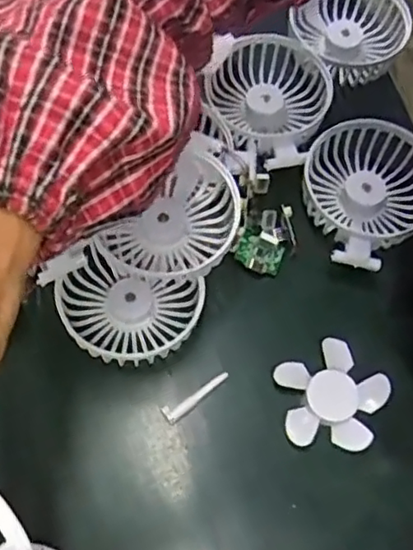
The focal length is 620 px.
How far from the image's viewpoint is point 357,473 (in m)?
0.370

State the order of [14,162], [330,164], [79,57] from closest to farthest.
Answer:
[14,162] → [79,57] → [330,164]

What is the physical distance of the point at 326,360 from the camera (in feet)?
1.283

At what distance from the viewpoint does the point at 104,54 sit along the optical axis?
0.248 m

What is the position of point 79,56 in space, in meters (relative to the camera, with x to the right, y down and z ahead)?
(-0.050, -0.085, 0.244)

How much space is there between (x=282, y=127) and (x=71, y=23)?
9.85 inches

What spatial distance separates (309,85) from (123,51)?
253mm

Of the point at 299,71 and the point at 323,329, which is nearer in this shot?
the point at 323,329

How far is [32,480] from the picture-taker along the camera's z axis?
0.355 meters

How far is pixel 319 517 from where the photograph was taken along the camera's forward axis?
0.361 meters

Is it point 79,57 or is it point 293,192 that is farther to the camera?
point 293,192

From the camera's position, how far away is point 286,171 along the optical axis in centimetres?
42.8

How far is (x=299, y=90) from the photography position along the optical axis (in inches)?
18.77

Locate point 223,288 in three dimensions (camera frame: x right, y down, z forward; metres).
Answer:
(0.011, 0.009, 0.417)

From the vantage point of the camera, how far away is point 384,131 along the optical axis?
0.439 metres

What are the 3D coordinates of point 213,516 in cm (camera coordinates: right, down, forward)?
(0.4, 14.2, 36.2)

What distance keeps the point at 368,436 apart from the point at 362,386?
0.030 m

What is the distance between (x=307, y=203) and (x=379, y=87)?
0.118 metres

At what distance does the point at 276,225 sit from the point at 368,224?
0.064m

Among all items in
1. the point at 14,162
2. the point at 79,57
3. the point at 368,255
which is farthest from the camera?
the point at 368,255

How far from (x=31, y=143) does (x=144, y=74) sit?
7.2 cm

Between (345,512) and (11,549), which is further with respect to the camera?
(345,512)

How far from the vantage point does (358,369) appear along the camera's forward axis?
0.392 metres
